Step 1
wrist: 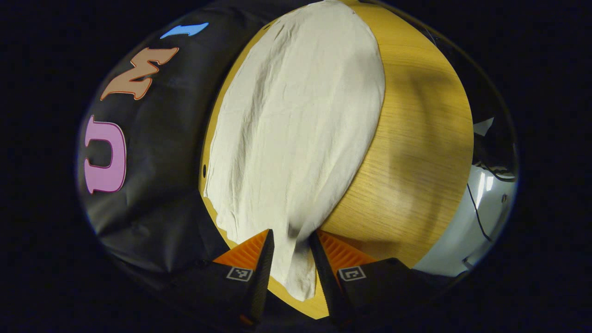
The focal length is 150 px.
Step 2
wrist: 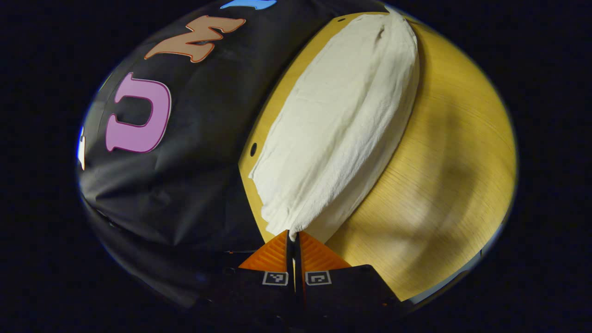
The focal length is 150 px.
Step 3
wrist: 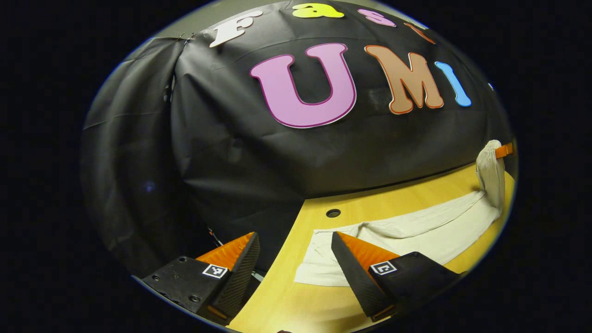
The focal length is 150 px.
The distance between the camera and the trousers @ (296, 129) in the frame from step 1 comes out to 15.5 centimeters.
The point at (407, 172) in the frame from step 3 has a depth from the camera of 44.9 centimeters.
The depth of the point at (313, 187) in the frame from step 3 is 54.9 centimeters.
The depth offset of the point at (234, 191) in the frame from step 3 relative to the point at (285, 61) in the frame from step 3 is 16.5 centimeters.
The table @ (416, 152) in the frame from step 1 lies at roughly 7.7 centimeters from the camera.
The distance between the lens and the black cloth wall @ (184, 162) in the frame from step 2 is 42.2 centimeters.
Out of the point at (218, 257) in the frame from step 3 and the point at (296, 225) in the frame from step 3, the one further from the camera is the point at (296, 225) in the frame from step 3.
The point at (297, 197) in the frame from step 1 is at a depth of 14.7 centimeters.
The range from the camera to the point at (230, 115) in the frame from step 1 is 30.2 centimeters.
